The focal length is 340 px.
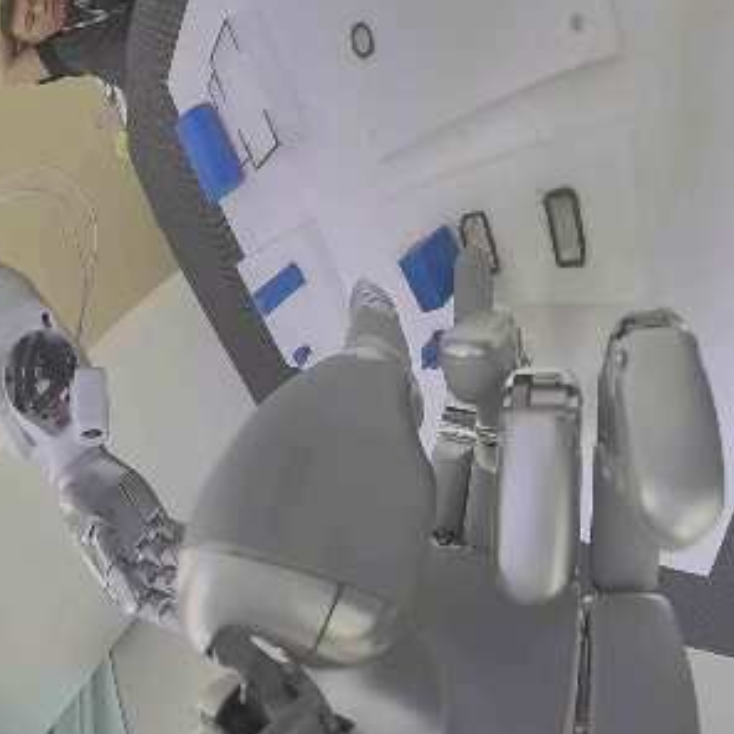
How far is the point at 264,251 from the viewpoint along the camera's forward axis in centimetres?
26.0

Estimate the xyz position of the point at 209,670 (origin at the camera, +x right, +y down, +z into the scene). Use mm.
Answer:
(-611, 907, 1012)

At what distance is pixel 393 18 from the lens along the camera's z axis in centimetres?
9.9

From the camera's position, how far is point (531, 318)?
0.136 metres

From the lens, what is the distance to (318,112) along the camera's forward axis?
0.513 feet

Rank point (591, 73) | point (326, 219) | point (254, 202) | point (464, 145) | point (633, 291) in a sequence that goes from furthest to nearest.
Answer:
1. point (254, 202)
2. point (326, 219)
3. point (464, 145)
4. point (633, 291)
5. point (591, 73)

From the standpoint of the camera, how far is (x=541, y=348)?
0.470ft

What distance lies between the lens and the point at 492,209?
0.116m

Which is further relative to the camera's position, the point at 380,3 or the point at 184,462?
the point at 184,462

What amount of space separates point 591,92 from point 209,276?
49.9cm

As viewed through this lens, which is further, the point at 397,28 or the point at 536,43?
the point at 397,28

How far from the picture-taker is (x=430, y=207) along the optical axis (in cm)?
13.7

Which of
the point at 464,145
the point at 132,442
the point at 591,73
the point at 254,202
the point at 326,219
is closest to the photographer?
the point at 591,73

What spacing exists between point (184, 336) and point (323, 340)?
1359 millimetres

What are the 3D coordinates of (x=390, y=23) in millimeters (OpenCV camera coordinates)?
(6, -102, 100)

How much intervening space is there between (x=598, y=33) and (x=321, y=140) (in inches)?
5.52

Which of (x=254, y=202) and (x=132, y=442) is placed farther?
(x=132, y=442)

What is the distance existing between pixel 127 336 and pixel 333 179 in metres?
1.437

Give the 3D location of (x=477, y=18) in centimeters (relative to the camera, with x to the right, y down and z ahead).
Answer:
(3.3, -8.8, 8.0)

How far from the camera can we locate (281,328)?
316 mm

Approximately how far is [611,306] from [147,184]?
65.4cm

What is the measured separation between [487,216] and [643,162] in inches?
2.35

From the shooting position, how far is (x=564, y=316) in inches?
4.82
